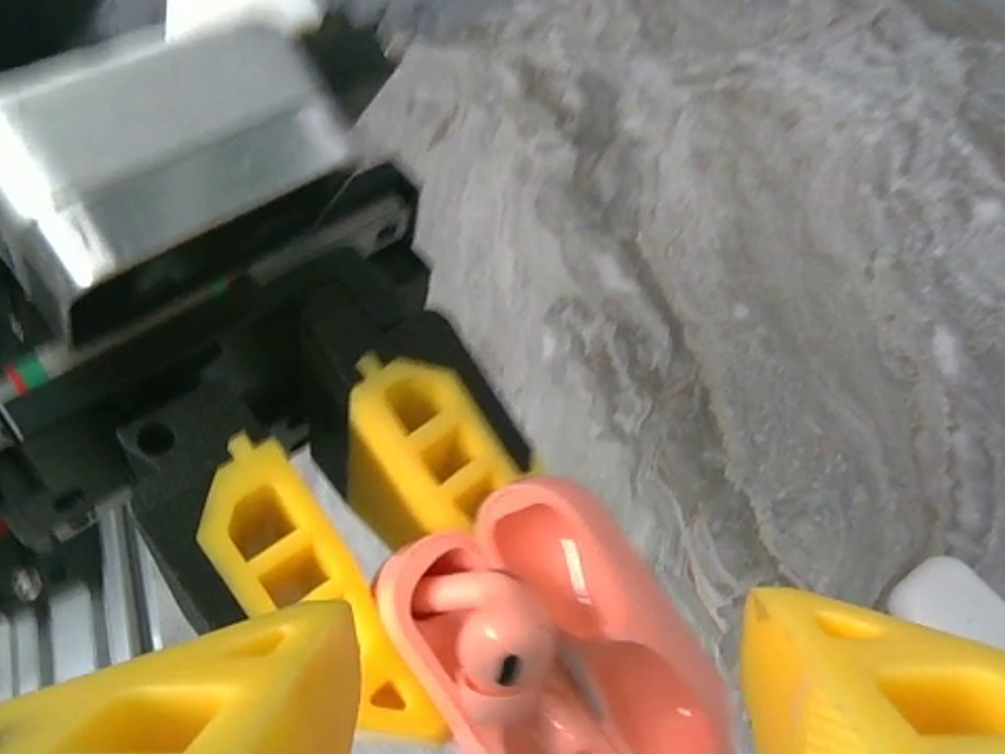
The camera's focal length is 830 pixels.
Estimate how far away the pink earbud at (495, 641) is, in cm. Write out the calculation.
Real size ≈ 2.4 cm
Edges: (458, 573), (531, 706)
Size in the image = √((531 - 458)² + (706 - 573)²) = 152 px
Distance from the camera = focal length × real size / size in the image = 830 × 2.4 / 152 = 13.1 cm
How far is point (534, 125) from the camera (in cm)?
60.4
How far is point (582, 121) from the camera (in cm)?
59.9
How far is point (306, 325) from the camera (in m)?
0.158
